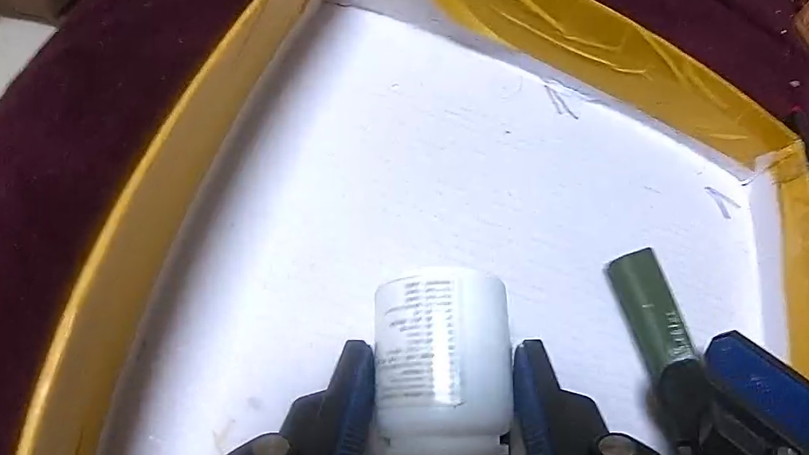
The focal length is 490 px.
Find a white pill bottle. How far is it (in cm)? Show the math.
Pixel: (441, 343)
Edge pixels: (375, 400), (512, 400)
Size in the image = 512 - 375 = 137 px
True size ≈ 3.0 cm
Depth = focal length · true size / size in the image = 490 · 3.0 / 137 = 10.7 cm
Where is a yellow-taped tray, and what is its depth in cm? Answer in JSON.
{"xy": [165, 151], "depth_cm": 9.5}
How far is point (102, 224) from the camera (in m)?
0.115
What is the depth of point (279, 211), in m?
0.137
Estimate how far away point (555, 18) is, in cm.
17.5
